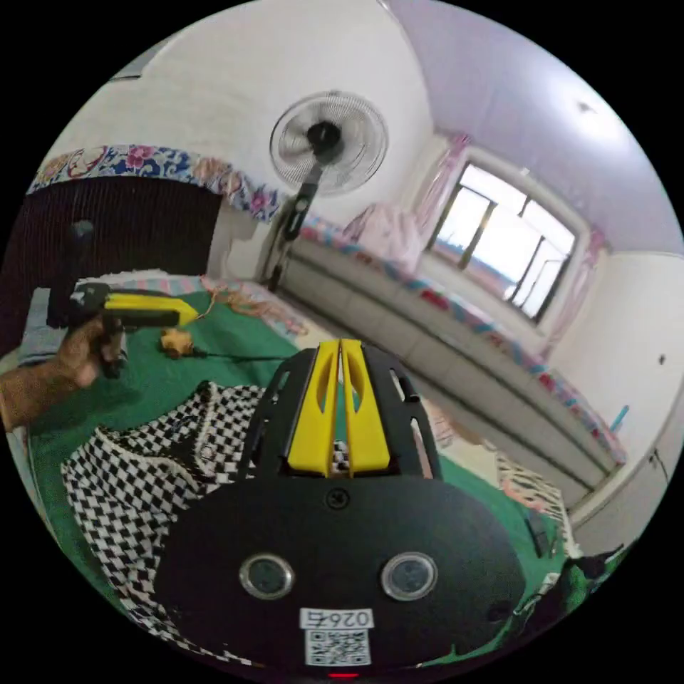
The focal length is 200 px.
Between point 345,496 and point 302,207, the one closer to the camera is point 345,496.
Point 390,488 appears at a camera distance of 4.7 cm.
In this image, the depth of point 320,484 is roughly 4.9 cm.
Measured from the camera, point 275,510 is 4.2 cm away.
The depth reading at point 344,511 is 4.2 cm.
